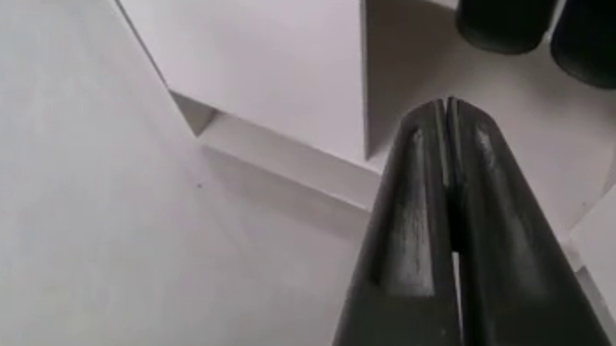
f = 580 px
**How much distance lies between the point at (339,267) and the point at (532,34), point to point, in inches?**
15.8 in

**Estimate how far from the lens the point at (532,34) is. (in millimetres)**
434 mm

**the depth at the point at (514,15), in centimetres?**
43.5 cm

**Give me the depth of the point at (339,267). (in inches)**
28.8 in

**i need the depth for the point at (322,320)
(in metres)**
0.722 m

